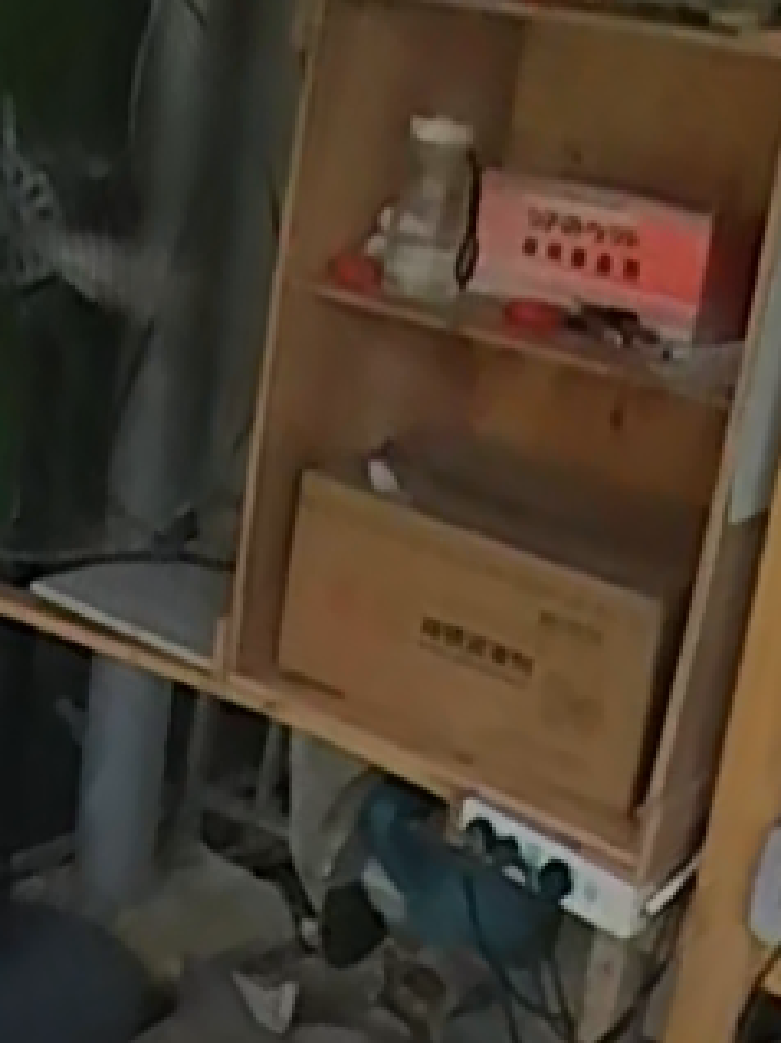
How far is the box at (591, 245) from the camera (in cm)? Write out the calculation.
Endpoints: (476, 223), (707, 279)
Real size: about 21.0 cm
Apparent size = sqrt((707 - 476)^2 + (279 - 223)^2) = 238 px
Focal length: about 1960 px
Distance = focal length * real size / apparent size = 1960 * 21.0 / 238 = 172.9 cm
